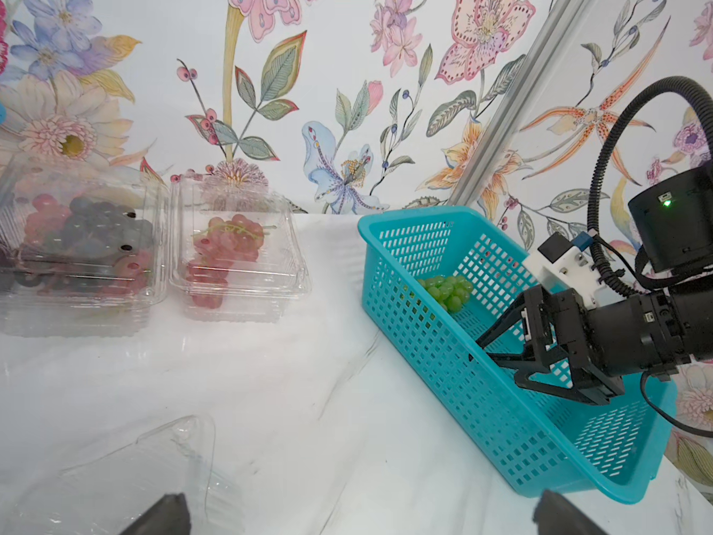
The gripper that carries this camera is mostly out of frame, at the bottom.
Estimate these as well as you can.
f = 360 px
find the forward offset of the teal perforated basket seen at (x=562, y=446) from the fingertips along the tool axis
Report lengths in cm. 14 centimetres
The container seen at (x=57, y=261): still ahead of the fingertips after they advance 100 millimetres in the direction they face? yep
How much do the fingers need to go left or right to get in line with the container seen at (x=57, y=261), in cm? left by 23 centimetres
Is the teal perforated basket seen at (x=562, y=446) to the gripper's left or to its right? right
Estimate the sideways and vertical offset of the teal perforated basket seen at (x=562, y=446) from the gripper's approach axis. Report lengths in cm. right by 15 centimetres and down by 12 centimetres
